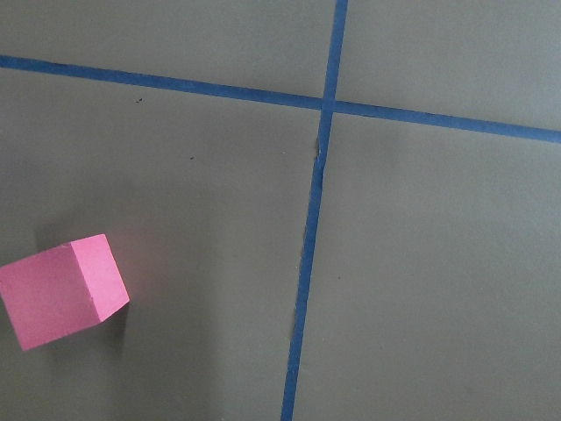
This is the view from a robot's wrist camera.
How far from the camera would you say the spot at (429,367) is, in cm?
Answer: 35.8
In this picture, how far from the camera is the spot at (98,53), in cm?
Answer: 33.8
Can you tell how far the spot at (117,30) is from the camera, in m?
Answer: 0.338
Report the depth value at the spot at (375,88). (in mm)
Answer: 347
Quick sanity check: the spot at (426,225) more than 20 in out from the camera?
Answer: nope
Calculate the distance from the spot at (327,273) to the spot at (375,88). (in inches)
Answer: 6.5
